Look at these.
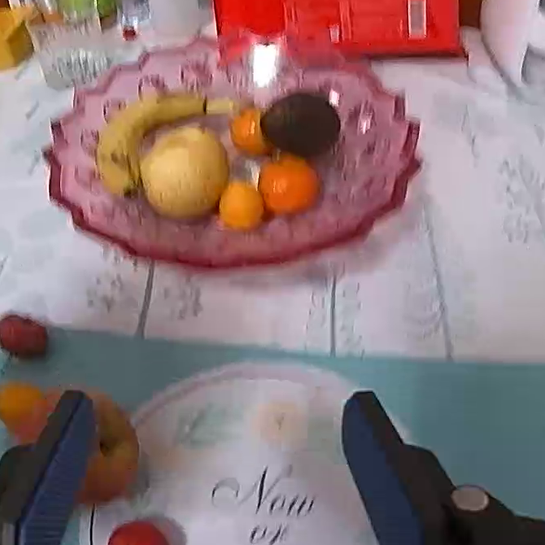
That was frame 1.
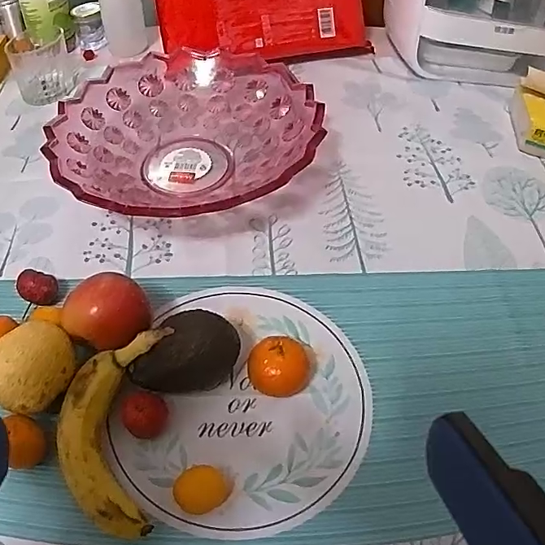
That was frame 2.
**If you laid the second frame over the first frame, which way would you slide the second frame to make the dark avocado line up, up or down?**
up

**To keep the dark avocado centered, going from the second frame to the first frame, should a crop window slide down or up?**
up

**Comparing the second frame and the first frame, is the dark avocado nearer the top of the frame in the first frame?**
yes

